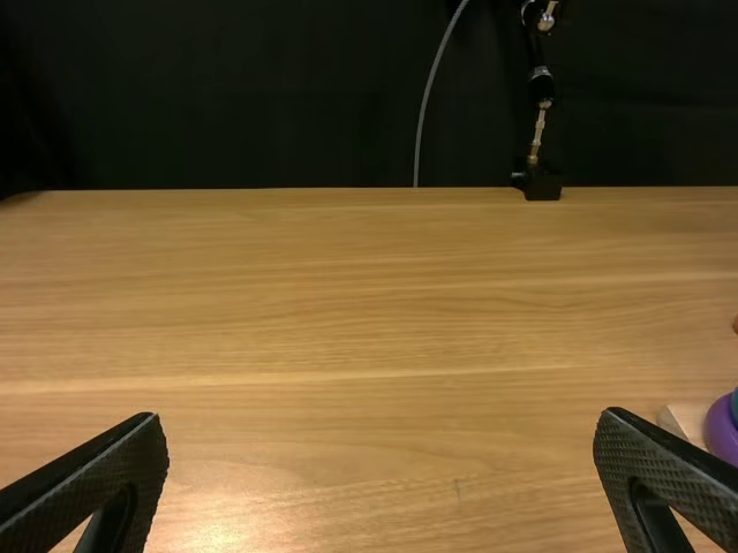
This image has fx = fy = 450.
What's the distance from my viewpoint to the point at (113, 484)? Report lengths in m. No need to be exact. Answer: 0.07
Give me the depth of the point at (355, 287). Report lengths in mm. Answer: 405
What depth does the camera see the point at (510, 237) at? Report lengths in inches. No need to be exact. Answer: 19
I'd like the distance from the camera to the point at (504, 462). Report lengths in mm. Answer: 255
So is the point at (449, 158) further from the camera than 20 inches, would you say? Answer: yes
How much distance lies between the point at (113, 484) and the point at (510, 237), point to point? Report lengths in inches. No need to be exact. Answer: 19
